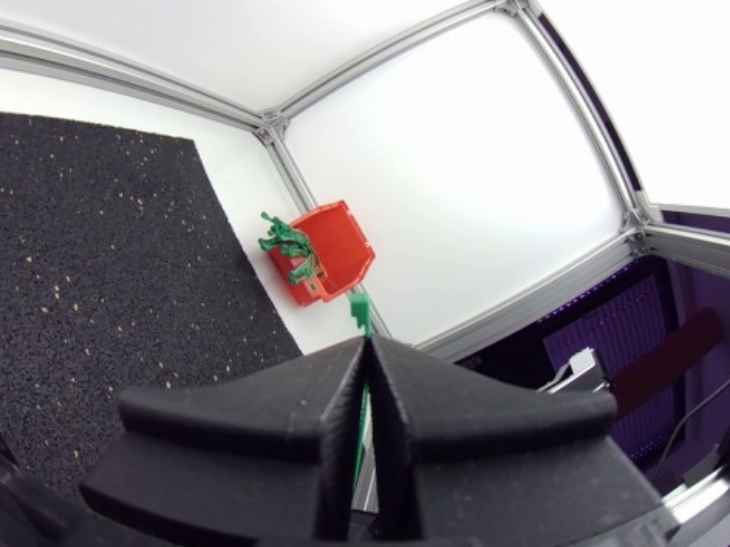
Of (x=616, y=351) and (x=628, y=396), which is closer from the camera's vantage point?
(x=628, y=396)

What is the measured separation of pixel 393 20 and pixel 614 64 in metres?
0.517

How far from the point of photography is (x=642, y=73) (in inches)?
17.49

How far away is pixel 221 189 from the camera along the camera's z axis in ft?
1.796

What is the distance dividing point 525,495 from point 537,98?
0.924 metres

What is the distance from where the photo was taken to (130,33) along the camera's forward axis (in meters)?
0.317

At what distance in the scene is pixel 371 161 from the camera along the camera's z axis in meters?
0.830

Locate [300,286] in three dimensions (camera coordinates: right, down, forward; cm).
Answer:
(-11.2, 2.4, 60.5)

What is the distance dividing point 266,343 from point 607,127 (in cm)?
91.9

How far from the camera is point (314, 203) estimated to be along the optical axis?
2.849ft

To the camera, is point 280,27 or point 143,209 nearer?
point 143,209

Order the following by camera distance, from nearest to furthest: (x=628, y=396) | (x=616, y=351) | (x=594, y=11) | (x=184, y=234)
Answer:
(x=184, y=234) < (x=594, y=11) < (x=628, y=396) < (x=616, y=351)

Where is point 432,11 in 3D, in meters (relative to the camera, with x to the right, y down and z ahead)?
(0.167, -0.638, 0.673)

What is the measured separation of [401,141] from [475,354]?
1.570 meters

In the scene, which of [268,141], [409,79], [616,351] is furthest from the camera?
[616,351]

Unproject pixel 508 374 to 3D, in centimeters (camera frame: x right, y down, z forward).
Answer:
(101.4, 73.6, 228.9)

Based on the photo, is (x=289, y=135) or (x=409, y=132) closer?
(x=409, y=132)

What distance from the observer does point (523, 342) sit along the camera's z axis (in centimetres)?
226.6

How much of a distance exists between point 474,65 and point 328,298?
2.177ft

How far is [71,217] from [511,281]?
0.877 meters

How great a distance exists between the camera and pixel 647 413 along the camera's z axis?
2213 millimetres

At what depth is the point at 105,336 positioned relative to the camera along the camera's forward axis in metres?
0.235

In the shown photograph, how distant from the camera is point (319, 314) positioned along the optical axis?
682 millimetres
